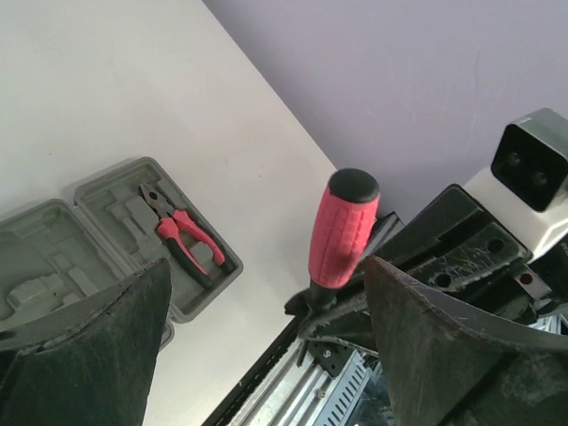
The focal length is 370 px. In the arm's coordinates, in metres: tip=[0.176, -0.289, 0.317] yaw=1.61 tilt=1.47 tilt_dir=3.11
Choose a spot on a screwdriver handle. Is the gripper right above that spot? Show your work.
Screwdriver handle: pixel (345, 218)
Where the gripper would land: (104, 381)
Offset right in the image ≈ 0.011 m
Offset up in the image ≈ 0.009 m
Image right, in the arm's axes = (cos(yaw), sin(yaw)) = (cos(1.61), sin(1.61)) = (-0.039, 0.999)
Image up, in the arm's axes = (-sin(yaw), cos(yaw)) = (-0.999, -0.039)
Move = offset right × image right + offset up × image up = 0.011 × (-0.039, 0.999) + 0.009 × (-0.999, -0.039) = (-0.009, 0.011) m
New position = tip + move = (0.176, -0.289) + (-0.009, 0.011) = (0.167, -0.278) m
Length of the move = √((-0.009)² + 0.011²) = 0.014 m
Lined up (within 0.02 m)? 0.014 < 0.02, so yes
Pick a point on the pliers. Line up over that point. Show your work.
Pliers: pixel (174, 221)
Where the gripper would land: (104, 381)
Offset right in the image ≈ 0.038 m
Offset up in the image ≈ 0.193 m
Image right, in the arm's axes = (cos(yaw), sin(yaw)) = (cos(1.61), sin(1.61)) = (-0.039, 0.999)
Image up, in the arm's axes = (-sin(yaw), cos(yaw)) = (-0.999, -0.039)
Move = offset right × image right + offset up × image up = 0.038 × (-0.039, 0.999) + 0.193 × (-0.999, -0.039) = (-0.194, 0.030) m
New position = tip + move = (0.176, -0.289) + (-0.194, 0.030) = (-0.018, -0.259) m
Length of the move = √((-0.194)² + 0.030²) = 0.196 m
Lined up to begin with (within 0.02 m)? 0.196 ≥ 0.02, so no
